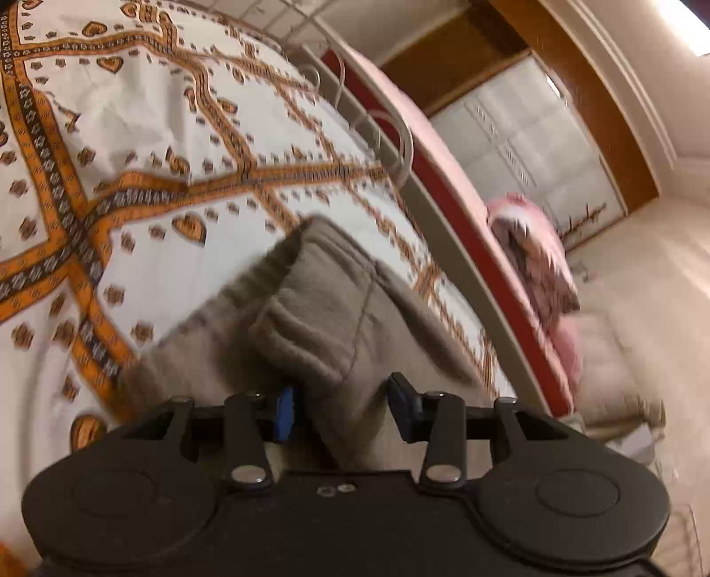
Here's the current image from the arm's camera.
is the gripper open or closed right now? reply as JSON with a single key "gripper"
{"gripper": "open"}
Estimate how far from the lens the spot seen at <532, 262> is. (Unit: millimetres) A rough figure will do.
approx. 1227 mm
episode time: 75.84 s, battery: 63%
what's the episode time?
The episode time is 75.84 s.
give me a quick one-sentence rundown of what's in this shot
A black gripper is over a crumpled grey-brown piece of fabric on a patterned white and orange bedsheet, with a pink and red bed or mattress and pale bedroom walls behind.
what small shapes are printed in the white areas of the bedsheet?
hearts and small flower-like motifs
Between the spot at <158, 171> and the spot at <99, 349>, which is further from where the shot was taken?
the spot at <158, 171>
Which of the spot at <227, 250> or the spot seen at <532, 142> is the shorter distance from the camera?
the spot at <227, 250>
